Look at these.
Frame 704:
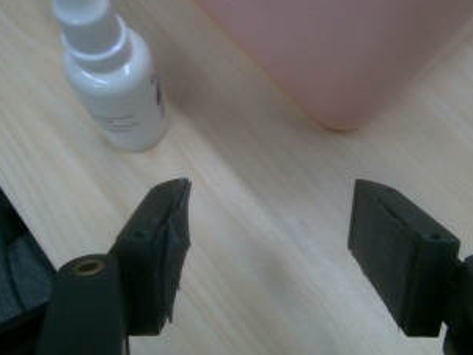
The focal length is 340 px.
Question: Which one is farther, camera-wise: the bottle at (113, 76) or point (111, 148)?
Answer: Comparing point (111, 148) and the bottle at (113, 76), the more distant object is point (111, 148).

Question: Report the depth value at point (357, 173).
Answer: The distance from the camera to point (357, 173) is 0.165 m.

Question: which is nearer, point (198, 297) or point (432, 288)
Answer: Between point (198, 297) and point (432, 288), the one that comes first in depth is point (432, 288).

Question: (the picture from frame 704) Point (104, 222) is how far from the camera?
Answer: Point (104, 222) sits 0.149 m from the camera.

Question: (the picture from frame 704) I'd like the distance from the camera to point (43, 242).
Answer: The picture puts point (43, 242) at a depth of 0.145 m.

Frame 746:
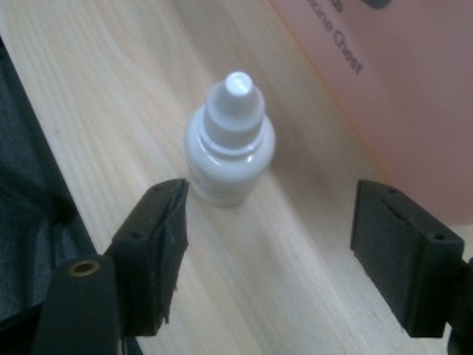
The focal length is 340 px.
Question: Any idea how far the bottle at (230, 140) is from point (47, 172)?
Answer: The distance of the bottle at (230, 140) from point (47, 172) is about 0.233 m.

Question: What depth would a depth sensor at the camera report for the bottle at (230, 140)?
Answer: The depth of the bottle at (230, 140) is 0.094 m.

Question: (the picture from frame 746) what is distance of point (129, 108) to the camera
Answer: The distance from the camera to point (129, 108) is 0.163 m.

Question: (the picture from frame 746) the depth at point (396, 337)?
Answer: In camera coordinates, point (396, 337) has a depth of 0.150 m.

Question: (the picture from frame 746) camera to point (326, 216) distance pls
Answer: Judging by eye, point (326, 216) is 0.160 m from the camera.

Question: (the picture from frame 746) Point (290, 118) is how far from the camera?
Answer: In camera coordinates, point (290, 118) has a depth of 0.169 m.

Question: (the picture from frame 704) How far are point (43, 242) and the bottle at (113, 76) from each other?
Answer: Point (43, 242) and the bottle at (113, 76) sit about 0.081 m from each other.

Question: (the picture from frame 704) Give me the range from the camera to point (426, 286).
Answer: From where the picture was taken, point (426, 286) is about 0.072 m away.

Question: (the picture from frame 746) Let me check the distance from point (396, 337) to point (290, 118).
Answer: The direct distance between point (396, 337) and point (290, 118) works out to 0.112 m.

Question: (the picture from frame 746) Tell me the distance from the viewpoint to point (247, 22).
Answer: In camera coordinates, point (247, 22) has a depth of 0.180 m.

